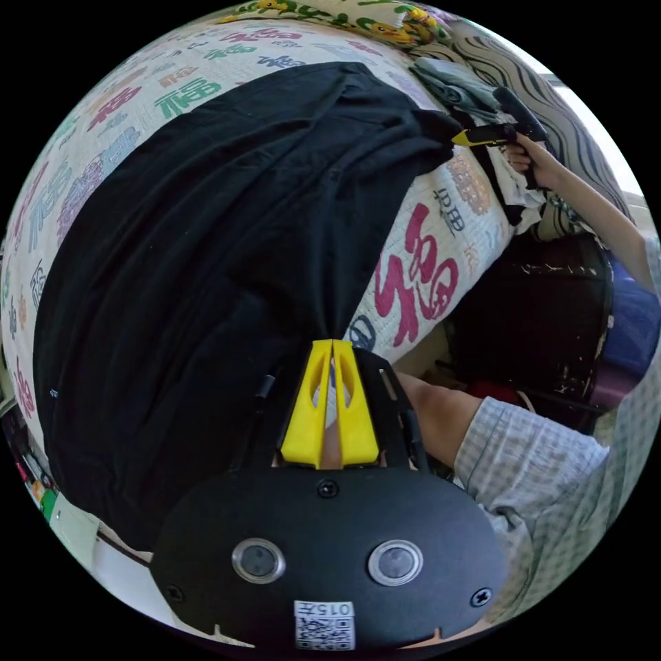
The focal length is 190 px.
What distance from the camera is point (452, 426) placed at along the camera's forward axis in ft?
0.735

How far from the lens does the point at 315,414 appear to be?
7.5cm

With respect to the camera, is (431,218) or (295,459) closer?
(295,459)

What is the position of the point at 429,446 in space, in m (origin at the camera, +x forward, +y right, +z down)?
(0.250, 0.150, 0.169)

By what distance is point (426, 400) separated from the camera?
0.280 m

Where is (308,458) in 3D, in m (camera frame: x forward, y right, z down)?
(0.060, -0.009, 0.043)

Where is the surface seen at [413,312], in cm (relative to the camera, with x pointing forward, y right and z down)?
(21.4, 9.4, -2.9)

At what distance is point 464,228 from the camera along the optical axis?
0.238 metres

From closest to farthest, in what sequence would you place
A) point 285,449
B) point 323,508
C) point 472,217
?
1. point 323,508
2. point 285,449
3. point 472,217

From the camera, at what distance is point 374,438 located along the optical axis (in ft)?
0.216

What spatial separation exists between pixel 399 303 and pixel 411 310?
2.0 cm

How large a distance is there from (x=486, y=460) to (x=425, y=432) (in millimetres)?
105

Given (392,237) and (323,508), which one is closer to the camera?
(323,508)

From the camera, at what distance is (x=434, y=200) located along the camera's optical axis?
207 millimetres

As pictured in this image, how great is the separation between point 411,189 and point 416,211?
0.032m

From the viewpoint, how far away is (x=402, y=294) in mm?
203

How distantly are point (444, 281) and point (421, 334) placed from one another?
80mm

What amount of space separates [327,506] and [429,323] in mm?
239

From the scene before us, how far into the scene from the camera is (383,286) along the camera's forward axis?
192 mm

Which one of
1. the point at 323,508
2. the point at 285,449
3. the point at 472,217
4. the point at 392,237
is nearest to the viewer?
the point at 323,508

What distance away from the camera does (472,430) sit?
7.69 inches

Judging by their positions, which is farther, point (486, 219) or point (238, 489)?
point (486, 219)
